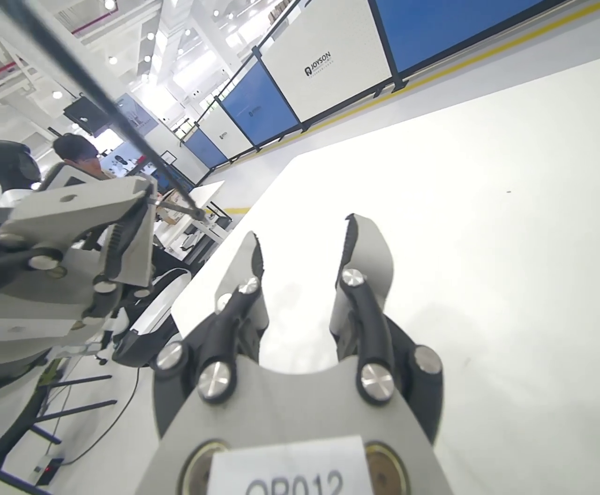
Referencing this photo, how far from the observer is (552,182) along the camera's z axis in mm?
207

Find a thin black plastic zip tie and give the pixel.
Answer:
(139,147)

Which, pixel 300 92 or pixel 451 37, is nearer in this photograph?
pixel 451 37

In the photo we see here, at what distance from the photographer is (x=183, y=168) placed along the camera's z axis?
3775mm

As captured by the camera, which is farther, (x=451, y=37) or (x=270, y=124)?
(x=270, y=124)

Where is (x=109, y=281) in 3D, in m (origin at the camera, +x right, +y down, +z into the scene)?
(-0.099, 0.024, 0.103)

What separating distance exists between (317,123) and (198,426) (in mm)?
2901

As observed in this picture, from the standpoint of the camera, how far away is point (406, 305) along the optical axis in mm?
214

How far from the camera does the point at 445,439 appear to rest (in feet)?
0.47

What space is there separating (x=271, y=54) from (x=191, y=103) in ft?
10.75

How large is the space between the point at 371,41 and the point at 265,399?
2.36 meters

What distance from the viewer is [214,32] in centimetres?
396.3

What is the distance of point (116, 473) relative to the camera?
3.791ft

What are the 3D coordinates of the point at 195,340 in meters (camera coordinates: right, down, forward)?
(-0.040, 0.037, 0.072)

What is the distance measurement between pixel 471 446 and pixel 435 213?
213 mm

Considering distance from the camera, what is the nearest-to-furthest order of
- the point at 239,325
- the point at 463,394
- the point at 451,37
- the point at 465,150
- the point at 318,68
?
the point at 239,325, the point at 463,394, the point at 465,150, the point at 451,37, the point at 318,68

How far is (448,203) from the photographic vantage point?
260 mm

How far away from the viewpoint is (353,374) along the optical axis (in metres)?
0.06
